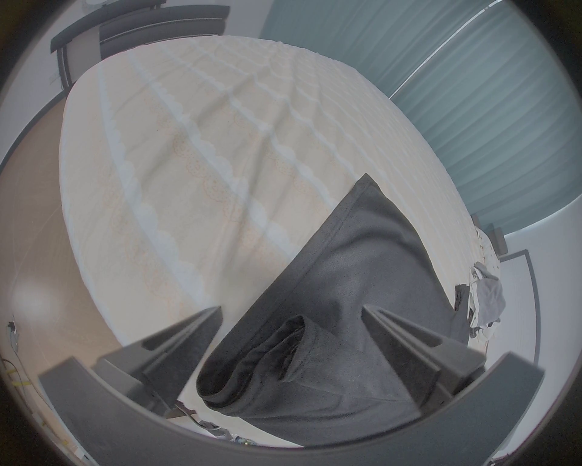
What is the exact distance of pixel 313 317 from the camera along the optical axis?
0.374 ft

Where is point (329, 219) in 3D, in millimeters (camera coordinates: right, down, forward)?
(40, -14, 157)

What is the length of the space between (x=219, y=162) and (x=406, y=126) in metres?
0.933

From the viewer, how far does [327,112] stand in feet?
0.790

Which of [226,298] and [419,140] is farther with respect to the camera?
[419,140]

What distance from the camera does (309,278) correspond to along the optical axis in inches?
4.95

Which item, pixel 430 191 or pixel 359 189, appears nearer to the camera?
pixel 359 189

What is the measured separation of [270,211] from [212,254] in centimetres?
5.9

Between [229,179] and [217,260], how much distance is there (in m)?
0.071

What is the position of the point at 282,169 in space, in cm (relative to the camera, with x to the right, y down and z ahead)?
(-0.8, -6.6, 15.6)

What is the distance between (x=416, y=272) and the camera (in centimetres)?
18.9

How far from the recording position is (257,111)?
0.561 feet

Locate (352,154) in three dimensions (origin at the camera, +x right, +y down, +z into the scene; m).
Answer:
(0.097, -0.124, 0.221)

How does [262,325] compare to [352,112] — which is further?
[352,112]

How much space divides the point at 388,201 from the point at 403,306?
0.139 meters

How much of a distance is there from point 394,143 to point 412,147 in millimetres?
200

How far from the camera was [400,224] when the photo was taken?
196mm

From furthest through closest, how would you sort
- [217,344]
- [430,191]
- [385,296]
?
[430,191] > [385,296] > [217,344]

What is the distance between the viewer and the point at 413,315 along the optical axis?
163mm

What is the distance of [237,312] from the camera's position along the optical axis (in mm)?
100

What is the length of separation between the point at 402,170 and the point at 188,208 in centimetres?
40.2

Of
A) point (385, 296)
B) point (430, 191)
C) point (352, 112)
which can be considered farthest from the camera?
point (430, 191)

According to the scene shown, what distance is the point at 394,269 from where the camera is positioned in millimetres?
169
